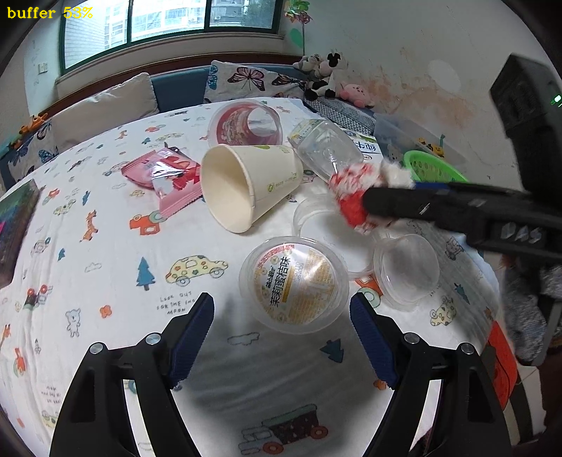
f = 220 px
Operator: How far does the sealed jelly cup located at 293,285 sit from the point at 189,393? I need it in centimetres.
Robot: roughly 10.3 centimeters
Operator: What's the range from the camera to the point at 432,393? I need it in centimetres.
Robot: roughly 10.9 centimeters
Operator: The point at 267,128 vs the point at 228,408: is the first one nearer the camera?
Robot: no
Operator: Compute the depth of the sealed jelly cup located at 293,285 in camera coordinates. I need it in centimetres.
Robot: roughly 14.0 centimeters
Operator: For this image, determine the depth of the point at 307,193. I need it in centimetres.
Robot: roughly 24.3 centimeters
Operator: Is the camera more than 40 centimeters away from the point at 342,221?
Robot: no
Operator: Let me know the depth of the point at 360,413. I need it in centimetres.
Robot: roughly 10.5 centimeters
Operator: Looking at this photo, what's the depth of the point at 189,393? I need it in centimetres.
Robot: roughly 10.5 centimeters
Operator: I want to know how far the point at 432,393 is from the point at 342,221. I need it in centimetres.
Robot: roughly 19.2 centimeters
